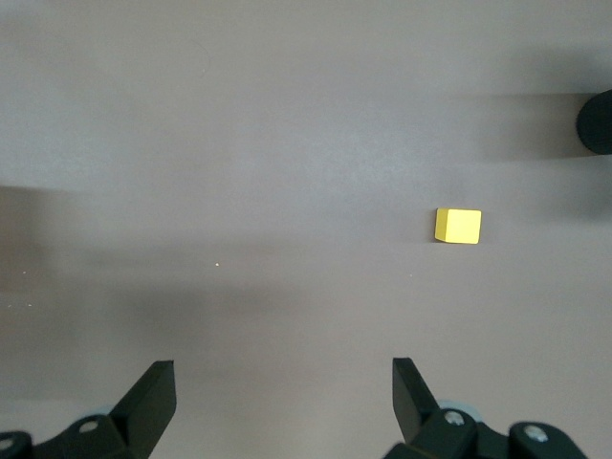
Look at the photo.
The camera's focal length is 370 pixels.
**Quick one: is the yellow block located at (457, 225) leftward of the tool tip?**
no

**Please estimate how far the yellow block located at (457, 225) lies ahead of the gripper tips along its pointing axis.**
~38.3 centimeters

